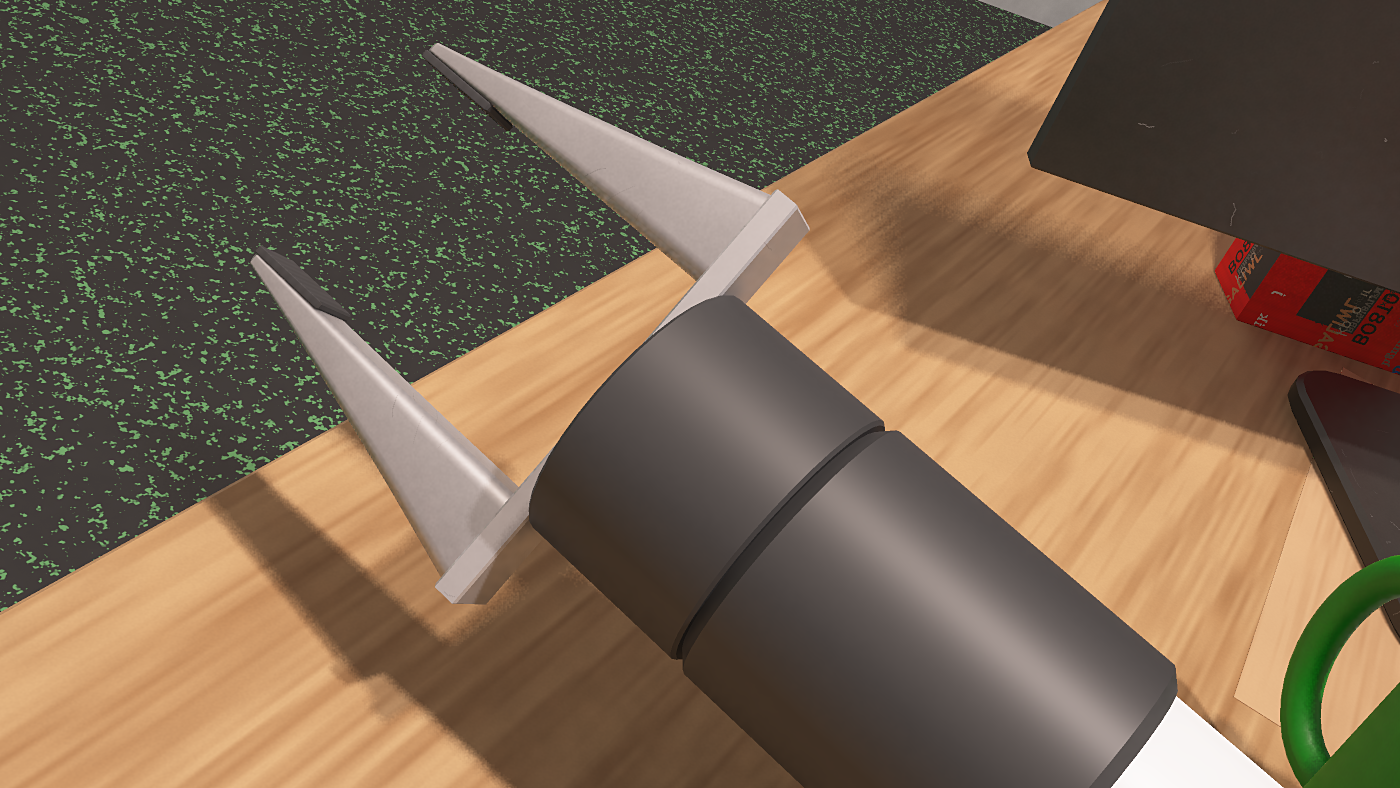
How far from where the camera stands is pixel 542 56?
8.448 ft

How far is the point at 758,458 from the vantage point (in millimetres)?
271

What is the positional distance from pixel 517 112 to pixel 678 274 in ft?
0.663

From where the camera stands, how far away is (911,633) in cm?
25.9

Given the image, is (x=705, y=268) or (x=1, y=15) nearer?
(x=705, y=268)

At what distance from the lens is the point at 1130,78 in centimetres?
44.1

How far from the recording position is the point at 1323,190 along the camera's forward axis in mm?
461

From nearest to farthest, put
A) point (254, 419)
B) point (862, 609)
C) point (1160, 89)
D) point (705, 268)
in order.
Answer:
point (862, 609) → point (705, 268) → point (1160, 89) → point (254, 419)

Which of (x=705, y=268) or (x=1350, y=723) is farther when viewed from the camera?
(x=1350, y=723)

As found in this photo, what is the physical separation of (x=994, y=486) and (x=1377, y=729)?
0.540ft

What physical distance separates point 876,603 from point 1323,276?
1.421 ft

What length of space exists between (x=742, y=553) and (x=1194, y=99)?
0.250 meters

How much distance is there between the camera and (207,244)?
1858 millimetres

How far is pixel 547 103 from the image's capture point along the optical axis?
313 mm

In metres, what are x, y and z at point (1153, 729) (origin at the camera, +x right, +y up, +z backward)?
(0.078, -0.057, -0.259)

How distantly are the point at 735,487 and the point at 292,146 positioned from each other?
1944 mm

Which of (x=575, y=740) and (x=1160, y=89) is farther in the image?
(x=1160, y=89)

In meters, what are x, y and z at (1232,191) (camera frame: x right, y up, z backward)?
(0.163, 0.062, -0.462)

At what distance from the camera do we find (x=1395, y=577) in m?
0.363

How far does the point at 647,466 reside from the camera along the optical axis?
274mm

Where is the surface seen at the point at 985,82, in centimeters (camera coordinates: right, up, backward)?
(14.2, 15.5, -75.3)

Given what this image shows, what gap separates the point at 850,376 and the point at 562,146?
0.210 metres

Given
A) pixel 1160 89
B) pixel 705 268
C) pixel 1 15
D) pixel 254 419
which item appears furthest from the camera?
pixel 1 15
